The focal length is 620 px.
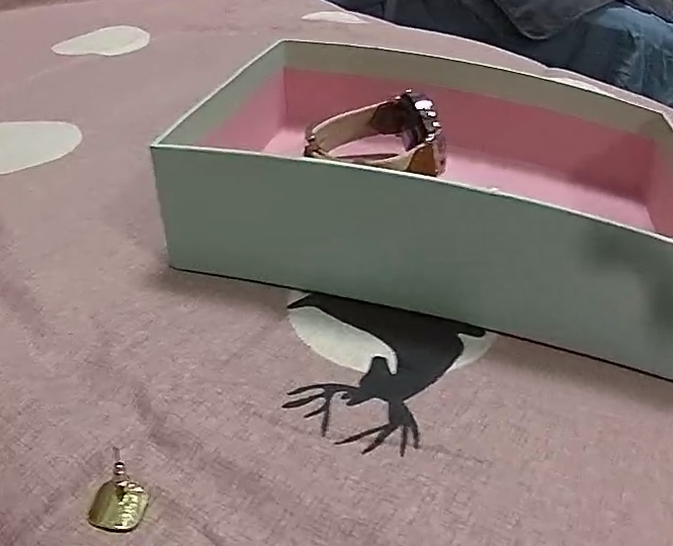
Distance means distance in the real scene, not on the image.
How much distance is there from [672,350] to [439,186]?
0.09 metres

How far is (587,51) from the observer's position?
2.683 ft

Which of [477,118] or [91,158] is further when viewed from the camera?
[477,118]

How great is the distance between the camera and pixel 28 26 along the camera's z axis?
1.473 ft

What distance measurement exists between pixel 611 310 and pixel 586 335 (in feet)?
0.04

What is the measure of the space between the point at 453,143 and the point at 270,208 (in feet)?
0.51

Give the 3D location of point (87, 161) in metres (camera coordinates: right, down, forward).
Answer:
(-0.109, -0.055, 0.264)

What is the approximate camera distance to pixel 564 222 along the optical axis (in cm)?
17.3

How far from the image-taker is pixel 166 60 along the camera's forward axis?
15.25 inches

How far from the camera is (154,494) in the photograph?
0.13m

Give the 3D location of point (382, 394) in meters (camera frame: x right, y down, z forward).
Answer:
(0.013, 0.033, 0.171)

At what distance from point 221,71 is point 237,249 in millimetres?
208

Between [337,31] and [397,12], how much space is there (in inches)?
20.90

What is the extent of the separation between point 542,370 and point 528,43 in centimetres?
77.3

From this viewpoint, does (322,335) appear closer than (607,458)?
No

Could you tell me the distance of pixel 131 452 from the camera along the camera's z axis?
0.473ft

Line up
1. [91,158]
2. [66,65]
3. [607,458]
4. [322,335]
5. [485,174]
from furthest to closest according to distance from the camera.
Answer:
1. [66,65]
2. [485,174]
3. [91,158]
4. [322,335]
5. [607,458]

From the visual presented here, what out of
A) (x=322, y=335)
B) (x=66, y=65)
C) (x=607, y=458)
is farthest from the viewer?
(x=66, y=65)

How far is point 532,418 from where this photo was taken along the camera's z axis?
0.553 feet

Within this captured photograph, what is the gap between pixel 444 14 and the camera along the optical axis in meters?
0.88

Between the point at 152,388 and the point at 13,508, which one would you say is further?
the point at 152,388

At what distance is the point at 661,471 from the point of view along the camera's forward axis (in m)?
0.16

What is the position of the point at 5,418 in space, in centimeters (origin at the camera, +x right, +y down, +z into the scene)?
(-8.8, 3.6, 14.5)
